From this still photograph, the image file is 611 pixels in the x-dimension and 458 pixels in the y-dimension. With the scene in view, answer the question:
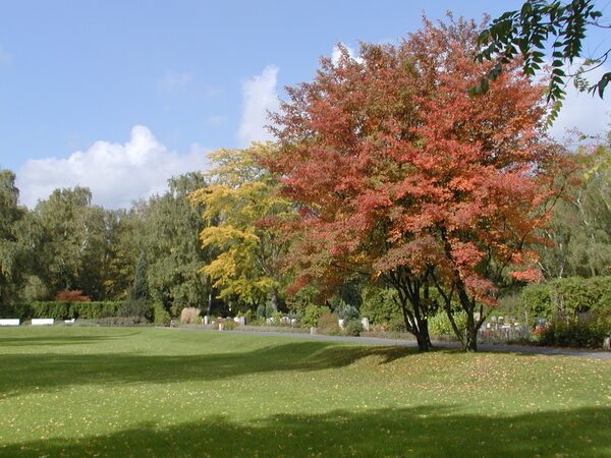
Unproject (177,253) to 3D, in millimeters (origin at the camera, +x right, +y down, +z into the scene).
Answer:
(-12446, 2430, 57250)

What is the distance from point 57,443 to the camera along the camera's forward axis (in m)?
7.63

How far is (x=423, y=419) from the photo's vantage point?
8922 mm

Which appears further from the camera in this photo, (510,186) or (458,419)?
(510,186)

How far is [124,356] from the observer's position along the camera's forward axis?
25328mm

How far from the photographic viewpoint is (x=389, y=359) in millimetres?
19125

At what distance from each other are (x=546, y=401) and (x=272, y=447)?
6112 mm

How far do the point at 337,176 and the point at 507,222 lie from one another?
201 inches

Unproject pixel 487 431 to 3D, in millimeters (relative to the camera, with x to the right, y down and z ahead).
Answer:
(2428, 2700, 7852)

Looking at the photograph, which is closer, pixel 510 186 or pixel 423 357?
pixel 510 186

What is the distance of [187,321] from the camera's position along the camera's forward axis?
178 ft

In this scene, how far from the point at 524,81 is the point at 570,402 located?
9.36m

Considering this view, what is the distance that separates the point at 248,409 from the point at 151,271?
51809mm

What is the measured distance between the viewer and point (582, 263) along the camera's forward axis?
129 ft

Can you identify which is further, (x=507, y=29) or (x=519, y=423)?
(x=519, y=423)

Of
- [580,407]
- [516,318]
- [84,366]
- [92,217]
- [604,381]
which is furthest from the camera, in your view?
[92,217]

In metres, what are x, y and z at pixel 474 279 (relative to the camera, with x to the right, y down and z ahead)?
(4.57, 1.37, 15.95)

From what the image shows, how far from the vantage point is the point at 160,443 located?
24.8 feet

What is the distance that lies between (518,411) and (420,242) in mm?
6346

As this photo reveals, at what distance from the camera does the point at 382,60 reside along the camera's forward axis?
1795 centimetres

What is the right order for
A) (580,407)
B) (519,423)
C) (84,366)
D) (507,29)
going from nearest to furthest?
(507,29)
(519,423)
(580,407)
(84,366)

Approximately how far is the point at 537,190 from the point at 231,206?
106ft

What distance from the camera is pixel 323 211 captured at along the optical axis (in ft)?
59.1
